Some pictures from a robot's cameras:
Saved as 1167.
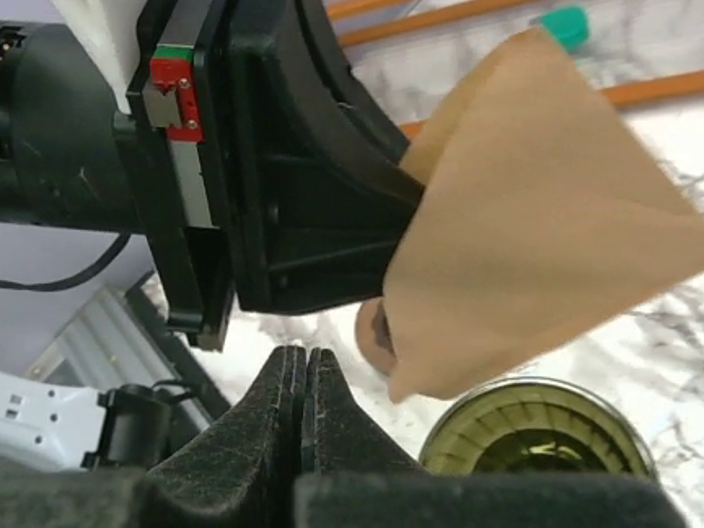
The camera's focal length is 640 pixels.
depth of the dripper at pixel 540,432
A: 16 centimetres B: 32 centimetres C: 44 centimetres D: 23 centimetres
B

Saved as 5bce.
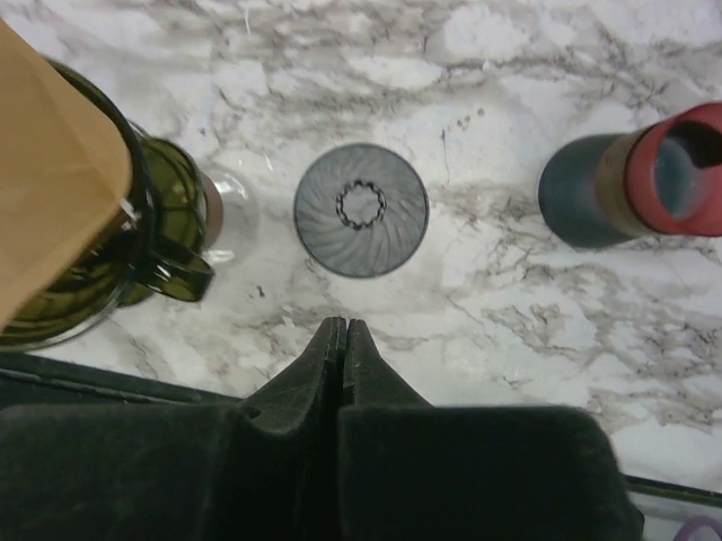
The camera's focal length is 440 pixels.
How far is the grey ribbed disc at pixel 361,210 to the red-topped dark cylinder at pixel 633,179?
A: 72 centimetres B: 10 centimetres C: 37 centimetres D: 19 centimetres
D

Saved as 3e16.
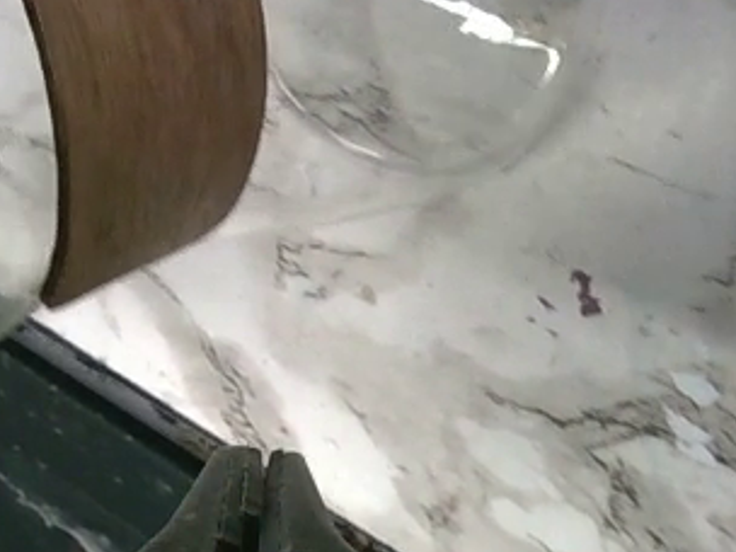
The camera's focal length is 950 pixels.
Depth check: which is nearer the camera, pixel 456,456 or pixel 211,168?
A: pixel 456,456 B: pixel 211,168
B

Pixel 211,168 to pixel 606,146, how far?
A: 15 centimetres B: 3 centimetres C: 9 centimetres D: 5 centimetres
C

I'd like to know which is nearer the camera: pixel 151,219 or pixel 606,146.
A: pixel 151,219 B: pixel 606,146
A

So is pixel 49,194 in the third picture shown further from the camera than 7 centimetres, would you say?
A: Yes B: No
A

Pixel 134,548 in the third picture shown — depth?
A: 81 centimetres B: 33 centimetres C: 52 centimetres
B

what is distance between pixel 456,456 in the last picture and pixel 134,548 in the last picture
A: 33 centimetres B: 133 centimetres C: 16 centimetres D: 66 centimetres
C

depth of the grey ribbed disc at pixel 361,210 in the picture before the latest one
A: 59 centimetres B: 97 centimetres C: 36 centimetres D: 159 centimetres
C

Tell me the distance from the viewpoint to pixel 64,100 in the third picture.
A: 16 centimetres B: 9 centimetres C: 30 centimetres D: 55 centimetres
B

